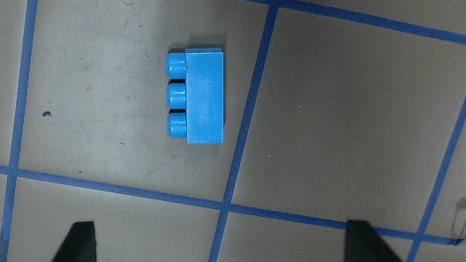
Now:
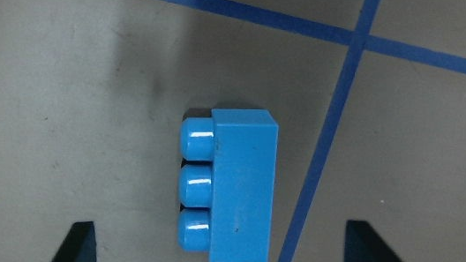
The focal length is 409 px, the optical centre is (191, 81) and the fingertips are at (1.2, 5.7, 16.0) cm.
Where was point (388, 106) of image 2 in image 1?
[297, 42]
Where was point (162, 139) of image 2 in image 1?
[155, 69]
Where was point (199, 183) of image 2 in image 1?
[178, 94]
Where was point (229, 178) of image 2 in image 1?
[196, 87]
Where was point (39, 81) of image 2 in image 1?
[76, 35]
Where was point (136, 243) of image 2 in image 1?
[141, 139]
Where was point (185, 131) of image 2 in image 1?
[167, 61]
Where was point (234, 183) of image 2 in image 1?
[198, 90]
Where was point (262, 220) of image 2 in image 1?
[218, 113]
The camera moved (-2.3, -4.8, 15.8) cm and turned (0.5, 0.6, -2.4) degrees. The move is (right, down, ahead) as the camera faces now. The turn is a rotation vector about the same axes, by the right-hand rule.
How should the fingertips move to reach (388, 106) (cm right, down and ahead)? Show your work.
Match in image 1: (297, 42)
Lens distortion: small
Without the rotation = (297, 42) rotated by (-0.5, -0.6, 2.4) degrees = (294, 50)
Disparity in x = 294 - 388 = -94 px
Pixels from centre = 294 - 191 = 103 px
Depth = (focal length * move right - pixels from centre * move ahead) / disparity = (409 * (-2.3) - 103 * 15.8) / (-94) = (-940.7 - 1627.4) / (-94) = -2568.1 / (-94) = 27.3 cm
Right of the camera = (x - centre x) * depth / focal length = (388 - 191) * 27.3 / 409 = 13.1 cm
Down from the camera = (y - centre y) * depth / focal length = (106 - 81) * 27.3 / 409 = 1.7 cm
From the fingertips = (right, down, depth) - fingertips = (13.1, 1.7, 27.3) - (1.2, 5.7, 16.0) = (11.9, -4.0, 11.3) cm
Between the fingers? no
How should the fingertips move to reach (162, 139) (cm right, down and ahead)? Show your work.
Match in image 1: (155, 69)
Lens distortion: small
Without the rotation = (155, 69) rotated by (-0.5, -0.6, 2.4) degrees = (151, 71)
Disparity in y = 71 - 139 = -68 px
Pixels from centre = 71 - 81 = -10 px
Depth = (focal length * move down - pixels from centre * move ahead) / disparity = (409 * (-4.8) - (-10) * 15.8) / (-68) = (-1963.2 - (-158)) / (-68) = -1805.2 / (-68) = 26.5 cm
Right of the camera = (x - centre x) * depth / focal length = (162 - 191) * 26.5 / 409 = -1.9 cm
Down from the camera = (y - centre y) * depth / focal length = (139 - 81) * 26.5 / 409 = 3.8 cm
From the fingertips = (right, down, depth) - fingertips = (-1.9, 3.8, 26.5) - (1.2, 5.7, 16.0) = (-3.1, -1.9, 10.5) cm
Between the fingers? no
